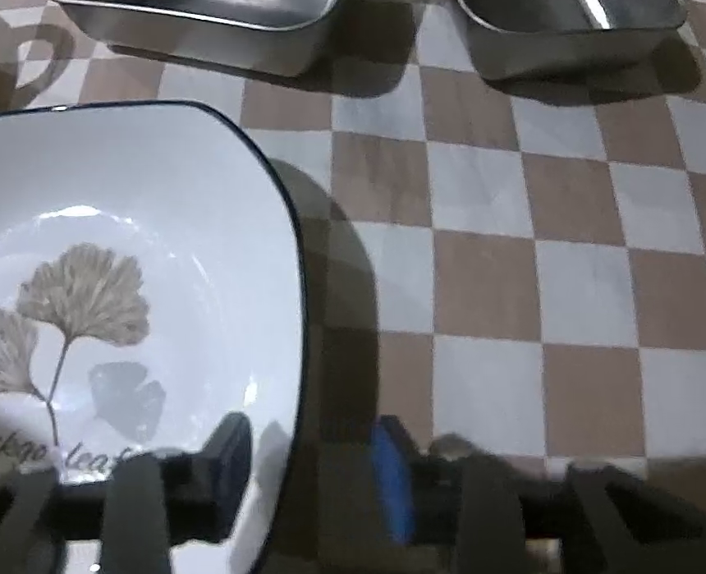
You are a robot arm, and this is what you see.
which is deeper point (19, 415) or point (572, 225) point (572, 225)
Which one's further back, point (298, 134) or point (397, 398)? point (298, 134)
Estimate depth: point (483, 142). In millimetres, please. 240 mm
